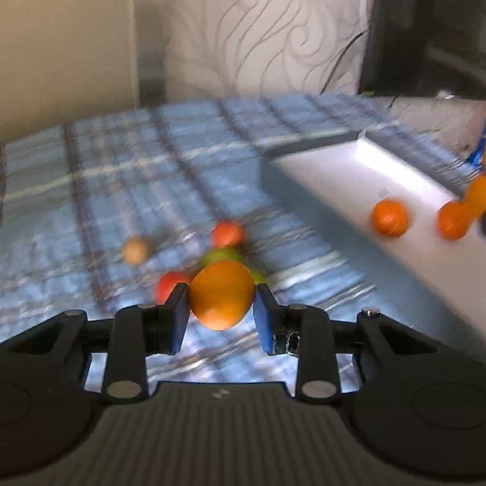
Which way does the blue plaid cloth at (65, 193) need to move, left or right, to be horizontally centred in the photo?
right
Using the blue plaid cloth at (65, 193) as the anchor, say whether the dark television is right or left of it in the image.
right
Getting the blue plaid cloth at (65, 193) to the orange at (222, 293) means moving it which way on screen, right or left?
right
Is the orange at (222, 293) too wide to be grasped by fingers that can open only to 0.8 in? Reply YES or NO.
YES
